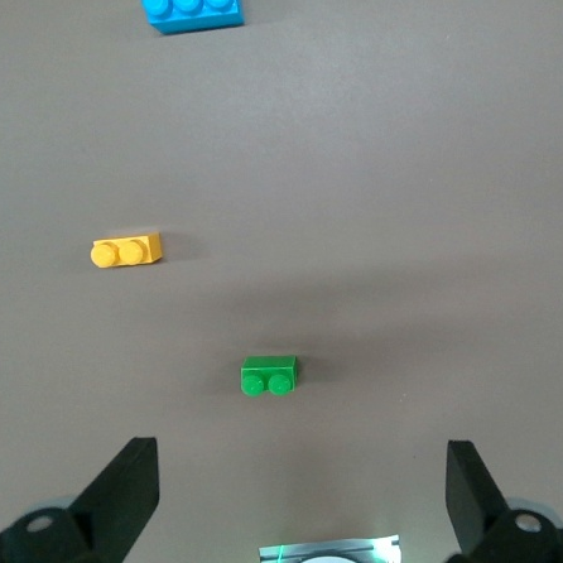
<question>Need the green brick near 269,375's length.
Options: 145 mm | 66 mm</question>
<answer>66 mm</answer>
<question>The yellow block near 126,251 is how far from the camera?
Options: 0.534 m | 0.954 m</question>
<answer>0.534 m</answer>
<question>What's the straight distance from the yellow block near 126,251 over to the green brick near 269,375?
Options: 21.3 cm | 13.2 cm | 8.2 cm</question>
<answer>21.3 cm</answer>
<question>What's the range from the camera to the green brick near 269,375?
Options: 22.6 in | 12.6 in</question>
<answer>22.6 in</answer>
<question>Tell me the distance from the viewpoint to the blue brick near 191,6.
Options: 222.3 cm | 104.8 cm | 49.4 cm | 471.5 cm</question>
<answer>49.4 cm</answer>
